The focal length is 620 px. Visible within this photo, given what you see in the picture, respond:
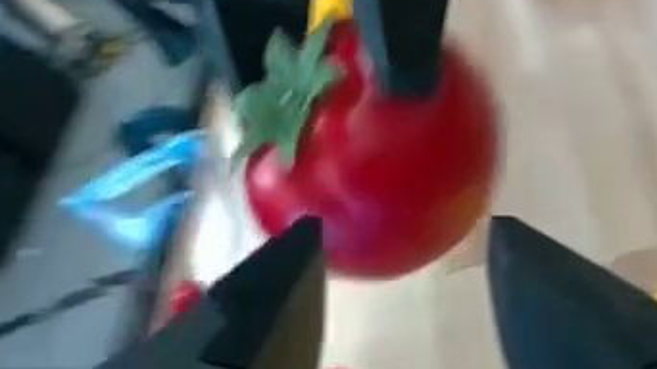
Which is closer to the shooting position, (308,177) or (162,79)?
(308,177)

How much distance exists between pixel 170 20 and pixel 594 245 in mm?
3066

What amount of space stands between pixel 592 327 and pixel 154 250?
465mm

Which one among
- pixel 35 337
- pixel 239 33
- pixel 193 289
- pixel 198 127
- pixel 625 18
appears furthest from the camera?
pixel 35 337

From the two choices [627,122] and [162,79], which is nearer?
[627,122]

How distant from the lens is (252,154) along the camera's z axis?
0.16 metres

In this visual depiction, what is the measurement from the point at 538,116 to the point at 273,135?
23.3cm

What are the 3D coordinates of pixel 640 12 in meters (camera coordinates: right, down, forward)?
(0.175, -0.096, 0.334)

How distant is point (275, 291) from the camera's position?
0.08 m

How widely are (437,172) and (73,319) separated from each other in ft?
8.10

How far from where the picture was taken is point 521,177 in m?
0.33

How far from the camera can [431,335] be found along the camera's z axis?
31.2 centimetres

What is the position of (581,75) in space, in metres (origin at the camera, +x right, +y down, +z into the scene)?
(0.141, -0.061, 0.337)

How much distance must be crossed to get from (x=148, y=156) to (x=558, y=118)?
0.24 metres

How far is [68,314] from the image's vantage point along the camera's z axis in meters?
2.42

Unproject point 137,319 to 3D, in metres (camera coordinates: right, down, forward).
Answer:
(-0.137, 0.097, 0.463)

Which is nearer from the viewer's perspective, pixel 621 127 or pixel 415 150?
pixel 415 150

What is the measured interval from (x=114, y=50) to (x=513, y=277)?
13.056 ft

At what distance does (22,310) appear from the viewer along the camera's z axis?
269.0cm

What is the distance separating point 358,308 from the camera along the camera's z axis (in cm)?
35.1

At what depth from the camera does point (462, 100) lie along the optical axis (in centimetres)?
14.3

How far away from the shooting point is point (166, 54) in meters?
3.16

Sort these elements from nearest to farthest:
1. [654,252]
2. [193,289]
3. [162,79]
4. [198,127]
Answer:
[654,252], [193,289], [198,127], [162,79]
